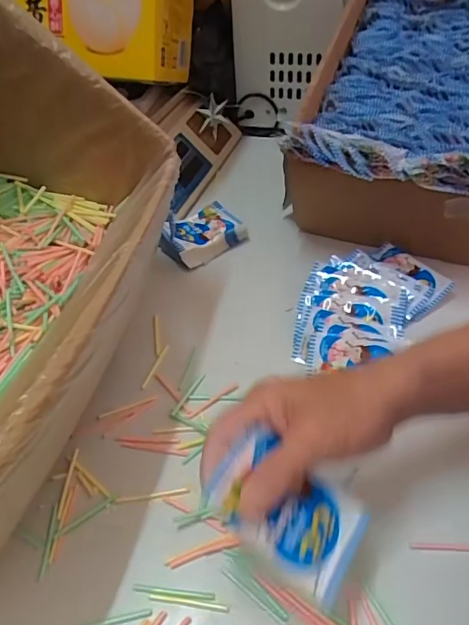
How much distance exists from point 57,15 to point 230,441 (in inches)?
21.28

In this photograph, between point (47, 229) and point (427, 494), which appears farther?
point (47, 229)

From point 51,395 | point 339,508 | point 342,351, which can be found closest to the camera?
point 51,395

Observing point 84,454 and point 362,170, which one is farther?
point 362,170

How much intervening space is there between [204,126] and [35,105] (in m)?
0.395

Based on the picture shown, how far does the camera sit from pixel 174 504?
1.422 ft

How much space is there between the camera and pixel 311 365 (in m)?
0.516

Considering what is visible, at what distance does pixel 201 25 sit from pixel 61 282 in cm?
60.2

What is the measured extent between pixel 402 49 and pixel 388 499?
60.1cm

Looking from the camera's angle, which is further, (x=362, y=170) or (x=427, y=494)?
(x=362, y=170)

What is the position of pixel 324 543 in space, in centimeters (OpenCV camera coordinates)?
(5.7, 14.7, 33.2)

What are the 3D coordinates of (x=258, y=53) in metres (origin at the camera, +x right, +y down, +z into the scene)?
(0.042, -0.450, 0.860)

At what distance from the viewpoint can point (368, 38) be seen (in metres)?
0.730

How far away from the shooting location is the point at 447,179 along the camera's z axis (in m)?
0.503

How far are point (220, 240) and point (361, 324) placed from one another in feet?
0.722

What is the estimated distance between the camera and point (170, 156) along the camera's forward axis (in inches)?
19.14

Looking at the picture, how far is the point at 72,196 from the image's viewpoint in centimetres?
55.4

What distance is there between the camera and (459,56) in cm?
71.1

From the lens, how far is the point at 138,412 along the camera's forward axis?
499mm

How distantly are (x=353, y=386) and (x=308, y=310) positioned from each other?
236 mm

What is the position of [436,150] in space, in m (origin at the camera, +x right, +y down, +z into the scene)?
(0.248, -0.199, 0.621)

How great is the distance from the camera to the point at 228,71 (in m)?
0.867

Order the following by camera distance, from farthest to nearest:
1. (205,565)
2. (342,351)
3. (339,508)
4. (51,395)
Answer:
(342,351) > (205,565) > (339,508) > (51,395)
